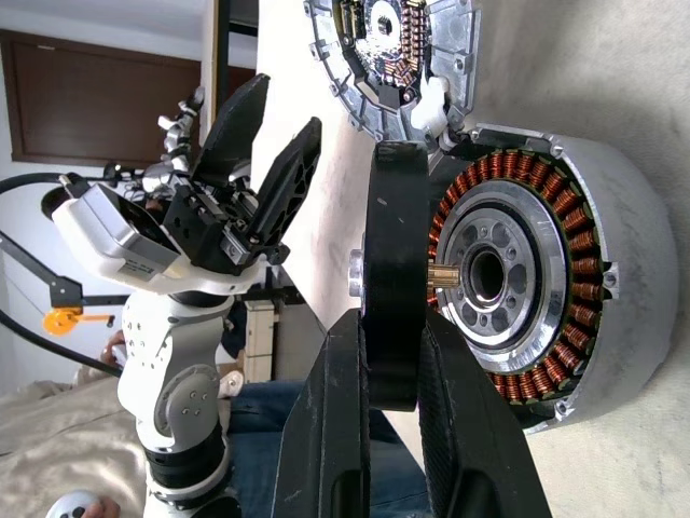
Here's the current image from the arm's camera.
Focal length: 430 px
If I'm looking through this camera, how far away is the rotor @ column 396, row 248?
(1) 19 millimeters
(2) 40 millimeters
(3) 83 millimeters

(3)

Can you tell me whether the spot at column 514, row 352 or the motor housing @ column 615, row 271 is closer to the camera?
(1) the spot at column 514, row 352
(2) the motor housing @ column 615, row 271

(2)

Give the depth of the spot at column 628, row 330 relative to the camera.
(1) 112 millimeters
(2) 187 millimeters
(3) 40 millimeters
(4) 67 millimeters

(1)

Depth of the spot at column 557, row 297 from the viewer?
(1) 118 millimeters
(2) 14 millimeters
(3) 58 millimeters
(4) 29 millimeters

(1)

